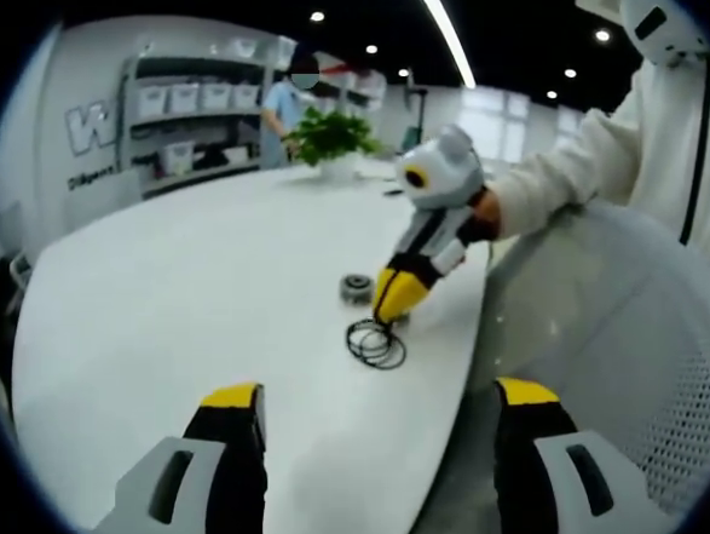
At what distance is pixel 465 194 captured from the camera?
0.219 metres

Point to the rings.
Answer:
(376, 342)

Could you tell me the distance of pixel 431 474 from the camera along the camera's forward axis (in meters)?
0.124

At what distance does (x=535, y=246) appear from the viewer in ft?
1.016

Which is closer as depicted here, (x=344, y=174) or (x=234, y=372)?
(x=234, y=372)

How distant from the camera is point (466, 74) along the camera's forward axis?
11.268 feet

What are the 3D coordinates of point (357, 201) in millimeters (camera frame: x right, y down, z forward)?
(6, -188, 725)

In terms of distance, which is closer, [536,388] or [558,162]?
[536,388]

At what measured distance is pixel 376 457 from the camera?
5.45 inches

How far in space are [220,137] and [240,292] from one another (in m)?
2.705

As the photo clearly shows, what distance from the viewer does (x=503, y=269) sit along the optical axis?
36.2 cm

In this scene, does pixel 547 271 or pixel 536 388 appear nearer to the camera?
pixel 536 388

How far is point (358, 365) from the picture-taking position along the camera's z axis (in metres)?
0.215

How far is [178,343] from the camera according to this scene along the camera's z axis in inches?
8.35

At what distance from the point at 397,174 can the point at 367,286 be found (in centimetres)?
12.9

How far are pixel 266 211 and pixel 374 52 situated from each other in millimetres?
4817

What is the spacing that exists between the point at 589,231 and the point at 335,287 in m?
0.341

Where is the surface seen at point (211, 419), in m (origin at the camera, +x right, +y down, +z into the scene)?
(-0.051, 0.052, 0.068)
